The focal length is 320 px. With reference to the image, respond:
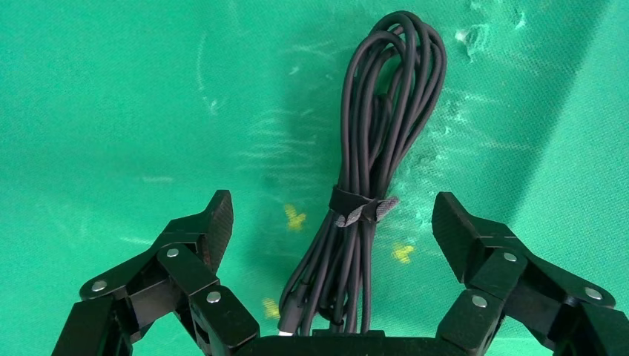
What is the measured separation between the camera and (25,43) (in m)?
0.182

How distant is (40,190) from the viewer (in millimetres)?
203

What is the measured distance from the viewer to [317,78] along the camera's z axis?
163 millimetres

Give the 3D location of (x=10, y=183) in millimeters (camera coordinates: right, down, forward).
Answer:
(-195, 1, 204)

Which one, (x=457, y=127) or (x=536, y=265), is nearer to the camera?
(x=536, y=265)

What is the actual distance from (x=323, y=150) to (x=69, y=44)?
0.506 feet

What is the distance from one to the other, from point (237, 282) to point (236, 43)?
0.138m

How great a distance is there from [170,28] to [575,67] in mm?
198

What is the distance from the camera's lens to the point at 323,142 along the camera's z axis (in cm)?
17.0

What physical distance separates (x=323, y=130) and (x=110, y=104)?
123 millimetres

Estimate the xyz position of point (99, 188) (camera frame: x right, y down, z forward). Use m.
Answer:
(-0.132, 0.004, 0.196)

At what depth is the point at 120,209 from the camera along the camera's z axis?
19.7 cm

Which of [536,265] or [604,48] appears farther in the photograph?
[604,48]

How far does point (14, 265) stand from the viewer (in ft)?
0.720

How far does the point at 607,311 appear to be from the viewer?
0.278ft

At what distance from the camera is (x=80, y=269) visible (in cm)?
21.3
